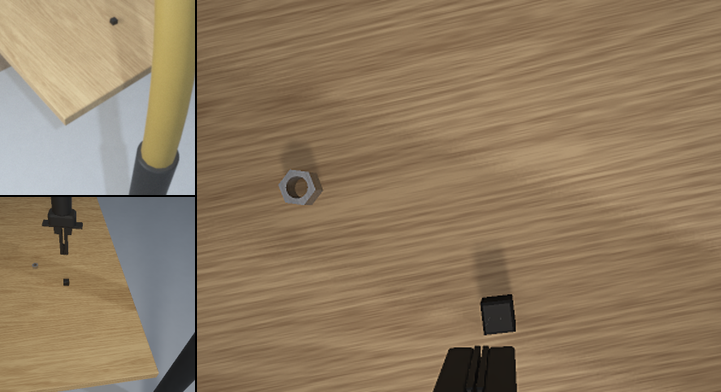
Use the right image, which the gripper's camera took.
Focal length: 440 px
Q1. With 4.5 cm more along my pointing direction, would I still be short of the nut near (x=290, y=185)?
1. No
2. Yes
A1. 2

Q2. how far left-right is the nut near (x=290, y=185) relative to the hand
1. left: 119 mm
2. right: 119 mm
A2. 1

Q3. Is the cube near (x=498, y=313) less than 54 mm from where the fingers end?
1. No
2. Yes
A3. 1

